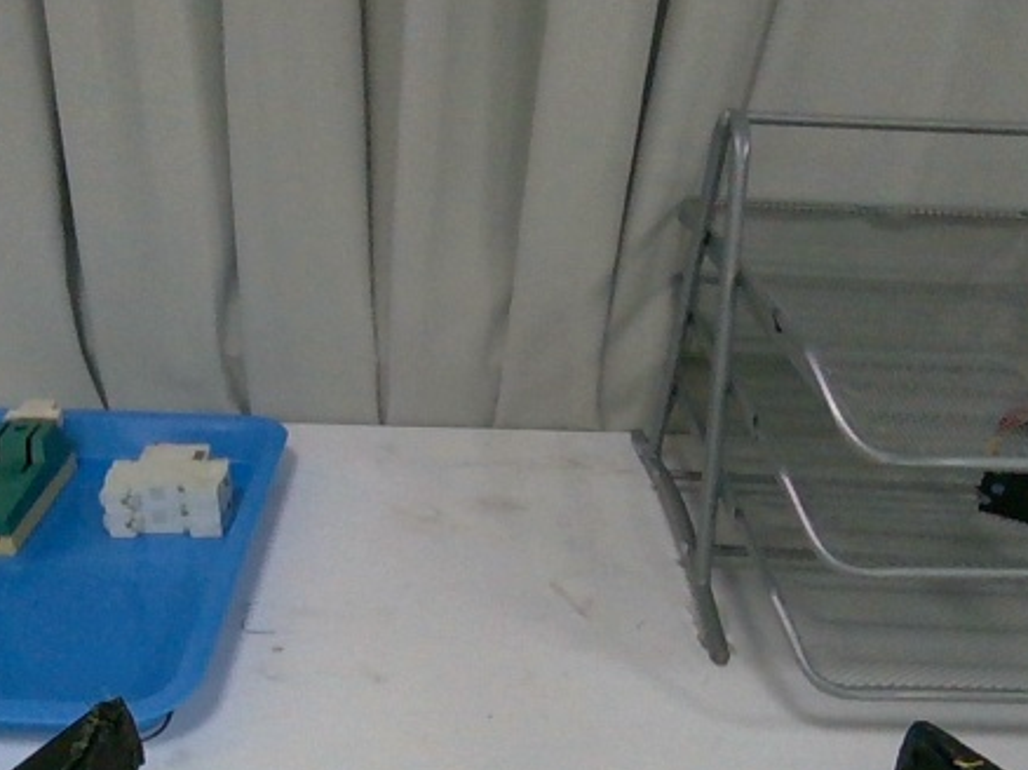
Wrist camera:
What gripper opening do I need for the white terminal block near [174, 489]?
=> 82 millimetres.
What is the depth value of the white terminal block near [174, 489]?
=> 603 millimetres.
